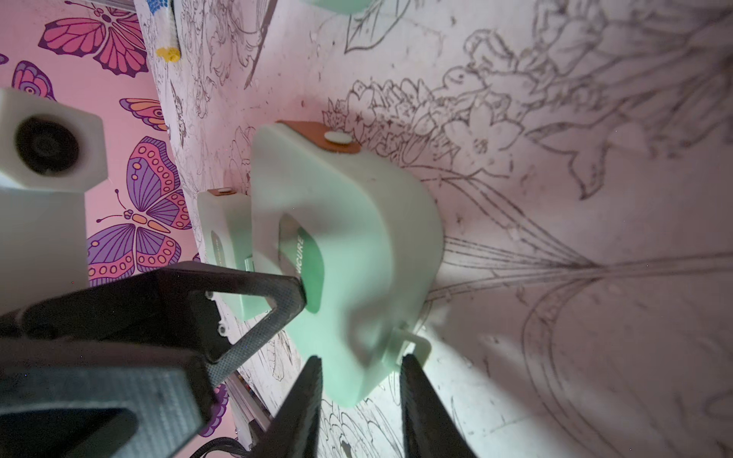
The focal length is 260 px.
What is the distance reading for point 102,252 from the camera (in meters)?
0.47

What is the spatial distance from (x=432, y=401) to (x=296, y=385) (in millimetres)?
40

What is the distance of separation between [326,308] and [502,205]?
0.257 feet

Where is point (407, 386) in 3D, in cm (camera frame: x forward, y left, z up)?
(8.2, -1.5, -4.8)

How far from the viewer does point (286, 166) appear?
0.11 metres

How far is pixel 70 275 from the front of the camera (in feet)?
0.38

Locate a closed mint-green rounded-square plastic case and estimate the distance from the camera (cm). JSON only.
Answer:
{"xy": [349, 245], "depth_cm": 9.2}

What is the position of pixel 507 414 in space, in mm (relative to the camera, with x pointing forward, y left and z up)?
(88, -50, -61)

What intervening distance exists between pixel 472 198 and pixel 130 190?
2.098ft

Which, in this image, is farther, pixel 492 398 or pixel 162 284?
pixel 162 284

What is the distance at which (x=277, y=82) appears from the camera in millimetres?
157

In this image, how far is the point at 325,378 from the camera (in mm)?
128

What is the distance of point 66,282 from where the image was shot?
0.370 ft

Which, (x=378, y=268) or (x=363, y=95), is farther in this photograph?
(x=363, y=95)

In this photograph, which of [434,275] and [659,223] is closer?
[659,223]

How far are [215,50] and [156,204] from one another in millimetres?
429

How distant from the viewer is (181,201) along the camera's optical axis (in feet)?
1.81

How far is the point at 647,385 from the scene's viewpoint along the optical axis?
0.06 metres
